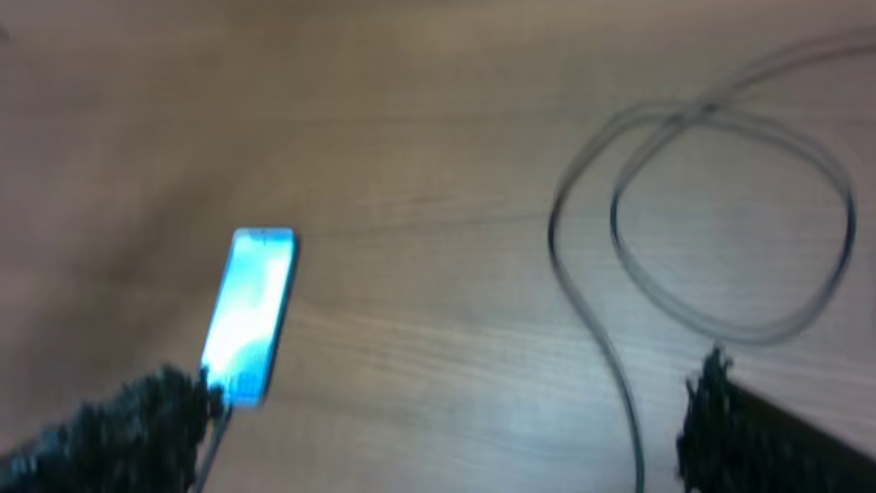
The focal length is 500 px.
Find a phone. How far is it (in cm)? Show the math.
Location: (257, 283)
Edges: (228, 403), (267, 230)
Span in the image = √((267 − 228)² + (403 − 230)²) = 177 px
Actual span ≈ 16.5 cm
Depth = focal length × actual span ÷ span in the image = 500 × 16.5 ÷ 177 = 46.6 cm
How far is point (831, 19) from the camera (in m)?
0.44
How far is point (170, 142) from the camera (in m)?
0.61
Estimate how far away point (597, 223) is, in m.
0.43
